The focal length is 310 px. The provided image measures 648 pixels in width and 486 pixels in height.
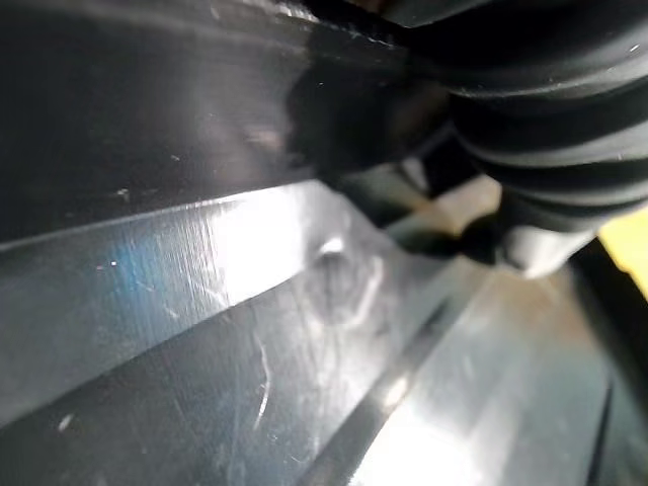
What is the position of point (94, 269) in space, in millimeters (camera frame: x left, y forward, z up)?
(56, 71, -4)

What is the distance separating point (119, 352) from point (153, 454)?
0.02 meters

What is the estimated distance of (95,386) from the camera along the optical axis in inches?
2.57

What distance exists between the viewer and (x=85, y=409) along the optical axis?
0.06 m

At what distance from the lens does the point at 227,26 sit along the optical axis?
0.04 metres

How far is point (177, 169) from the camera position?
2.74 inches

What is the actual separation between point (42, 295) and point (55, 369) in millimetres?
16

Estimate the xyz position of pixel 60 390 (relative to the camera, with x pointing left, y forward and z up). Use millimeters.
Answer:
(57, 62, -28)

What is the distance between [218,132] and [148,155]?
15mm

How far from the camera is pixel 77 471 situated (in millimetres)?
62

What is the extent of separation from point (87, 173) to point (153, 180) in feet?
0.04

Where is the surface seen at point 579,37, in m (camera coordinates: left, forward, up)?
(-0.037, 0.045, 0.032)

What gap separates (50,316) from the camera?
65mm

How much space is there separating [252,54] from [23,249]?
0.06 m

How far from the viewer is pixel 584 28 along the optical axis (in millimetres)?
46

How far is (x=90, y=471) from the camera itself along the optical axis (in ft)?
0.21

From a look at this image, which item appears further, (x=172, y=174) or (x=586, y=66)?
(x=172, y=174)

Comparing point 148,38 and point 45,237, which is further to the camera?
point 45,237

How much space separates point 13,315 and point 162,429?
39 millimetres

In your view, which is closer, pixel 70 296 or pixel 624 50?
pixel 624 50

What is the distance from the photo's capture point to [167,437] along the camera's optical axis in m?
0.07
